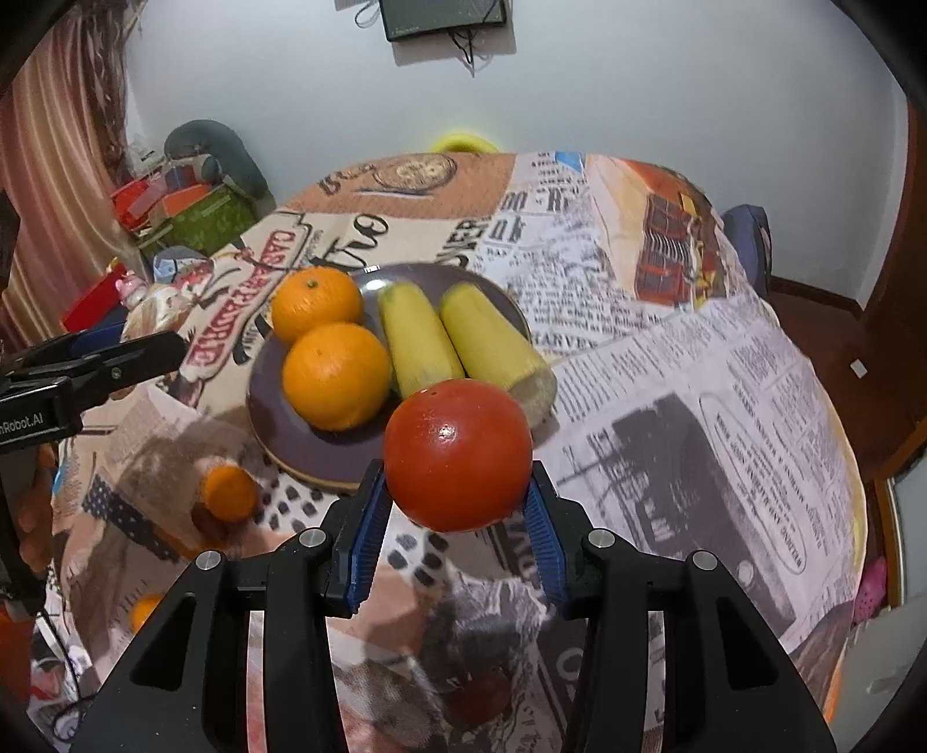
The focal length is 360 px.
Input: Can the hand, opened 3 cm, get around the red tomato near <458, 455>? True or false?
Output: False
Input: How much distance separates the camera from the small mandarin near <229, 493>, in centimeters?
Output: 16.7
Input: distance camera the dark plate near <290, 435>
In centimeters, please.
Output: 20.3
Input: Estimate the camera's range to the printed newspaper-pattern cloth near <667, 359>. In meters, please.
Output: 0.214
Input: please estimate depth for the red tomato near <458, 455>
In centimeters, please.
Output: 9.5
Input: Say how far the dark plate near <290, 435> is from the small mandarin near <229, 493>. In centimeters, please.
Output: 5.4
